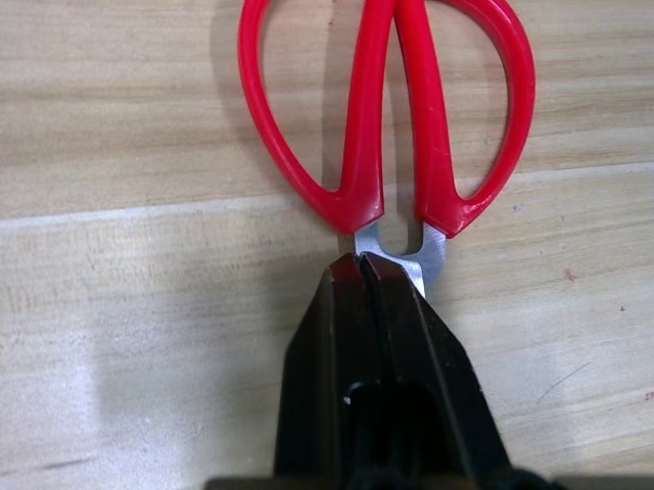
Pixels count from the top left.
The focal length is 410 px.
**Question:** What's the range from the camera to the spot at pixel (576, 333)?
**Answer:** Maybe 11.7 centimetres.

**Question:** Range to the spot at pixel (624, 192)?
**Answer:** Looks like 12.9 centimetres.

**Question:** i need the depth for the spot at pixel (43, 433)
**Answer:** Somewhere near 8.7 centimetres.

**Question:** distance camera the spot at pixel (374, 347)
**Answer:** About 6.3 centimetres.

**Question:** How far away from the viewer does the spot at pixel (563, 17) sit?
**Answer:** I'd say 13.4 centimetres.

